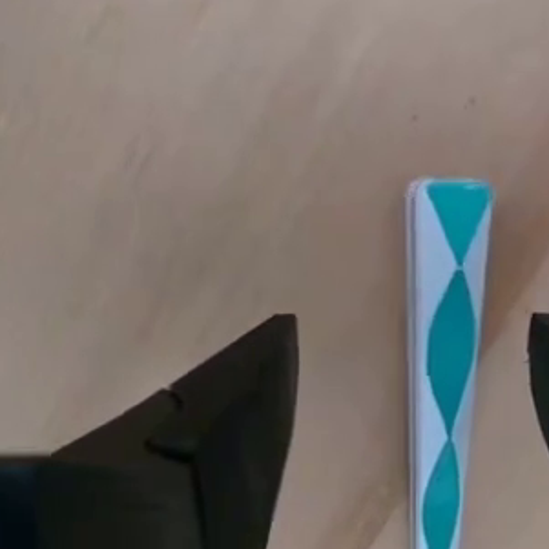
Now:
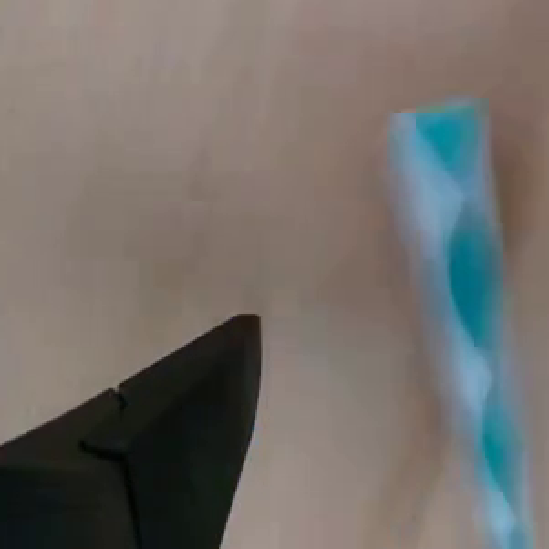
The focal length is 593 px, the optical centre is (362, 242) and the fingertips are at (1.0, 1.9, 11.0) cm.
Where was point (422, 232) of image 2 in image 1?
[415, 289]
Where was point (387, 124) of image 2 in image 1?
[405, 186]
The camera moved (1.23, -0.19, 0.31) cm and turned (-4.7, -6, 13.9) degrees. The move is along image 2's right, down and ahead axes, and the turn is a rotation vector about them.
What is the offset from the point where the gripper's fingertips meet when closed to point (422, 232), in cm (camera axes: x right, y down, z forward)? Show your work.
Match in image 1: (415, 289)
Lens distortion: small
Without the rotation = (415, 289) rotated by (4.7, 6, -13.9) degrees = (482, 219)
Parallax in x = 482 - 422 = 60 px
Pixels from centre = 482 - 362 = 120 px
Depth = (focal length * move right - pixels from centre * move ahead) / parallax = (593 * 1.23 - 120 * 0.31) / 60 = (729.39 - 37.2) / 60 = 692.19 / 60 = 11.5 cm
Right of the camera = (x - centre x) * depth / focal length = (422 - 362) * 11.5 / 593 = 1.2 cm
Down from the camera = (y - centre y) * depth / focal length = (232 - 242) * 11.5 / 593 = -0.2 cm
Offset = (right, down, depth) - fingertips = (1.2, -0.2, 11.5) - (1.0, 1.9, 11.0) = (0.2, -2.1, 0.5) cm
Between the fingers? maybe
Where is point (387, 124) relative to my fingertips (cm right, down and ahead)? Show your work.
Match in image 1: (405, 186)
Lens distortion: small
Without the rotation = (405, 186) rotated by (4.7, 6, -13.9) degrees = (447, 119)
Parallax in x = 447 - 387 = 60 px
Pixels from centre = 447 - 362 = 85 px
Depth = (focal length * move right - pixels from centre * move ahead) / parallax = (593 * 1.23 - 85 * 0.31) / 60 = (729.39 - 26.35) / 60 = 703.04 / 60 = 11.7 cm
Right of the camera = (x - centre x) * depth / focal length = (387 - 362) * 11.7 / 593 = 0.5 cm
Down from the camera = (y - centre y) * depth / focal length = (124 - 242) * 11.7 / 593 = -2.3 cm
Offset = (right, down, depth) - fingertips = (0.5, -2.3, 11.7) - (1.0, 1.9, 11.0) = (-0.5, -4.2, 0.7) cm
Between the fingers? no
